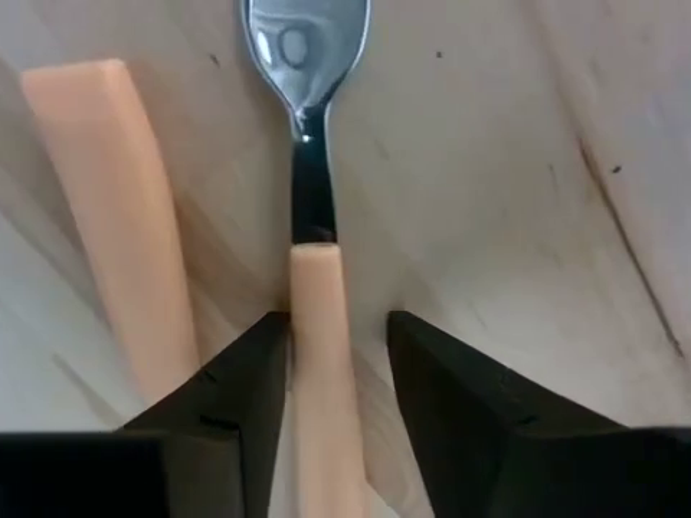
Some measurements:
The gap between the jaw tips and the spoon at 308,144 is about 4.7 centimetres.
